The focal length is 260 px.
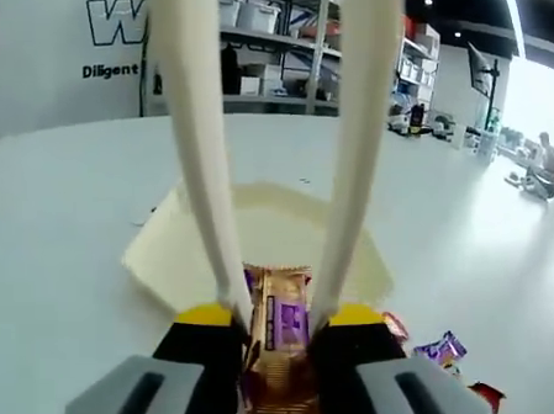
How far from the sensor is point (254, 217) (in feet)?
0.90

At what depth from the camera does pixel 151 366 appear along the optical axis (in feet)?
0.19

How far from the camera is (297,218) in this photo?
0.914 ft

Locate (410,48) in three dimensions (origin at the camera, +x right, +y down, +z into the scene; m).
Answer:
(1.980, -2.293, 2.944)

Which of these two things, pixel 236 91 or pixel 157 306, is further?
pixel 236 91

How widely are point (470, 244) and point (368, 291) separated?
0.23 metres

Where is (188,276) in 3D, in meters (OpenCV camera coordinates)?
(-0.067, 0.054, 0.186)

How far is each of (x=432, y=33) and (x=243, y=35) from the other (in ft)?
12.22

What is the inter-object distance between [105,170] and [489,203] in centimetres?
74.1

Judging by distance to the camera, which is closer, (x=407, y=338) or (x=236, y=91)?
(x=407, y=338)

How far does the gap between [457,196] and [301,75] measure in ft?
8.57

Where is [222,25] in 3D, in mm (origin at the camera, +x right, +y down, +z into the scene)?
(-405, -1328, 1546)

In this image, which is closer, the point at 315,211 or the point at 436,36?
the point at 315,211

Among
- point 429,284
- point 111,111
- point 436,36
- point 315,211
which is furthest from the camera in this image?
point 436,36

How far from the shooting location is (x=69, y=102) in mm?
1561

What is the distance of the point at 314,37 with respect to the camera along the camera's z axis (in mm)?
2104

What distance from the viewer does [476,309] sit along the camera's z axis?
0.599 feet

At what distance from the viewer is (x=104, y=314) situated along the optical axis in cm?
14.4

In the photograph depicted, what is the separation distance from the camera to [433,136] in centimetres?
118.2

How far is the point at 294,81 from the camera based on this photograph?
2.60 m

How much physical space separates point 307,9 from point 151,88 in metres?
1.95

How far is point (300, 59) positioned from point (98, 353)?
3.00 meters

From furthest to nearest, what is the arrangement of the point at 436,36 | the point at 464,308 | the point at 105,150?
the point at 436,36 → the point at 105,150 → the point at 464,308
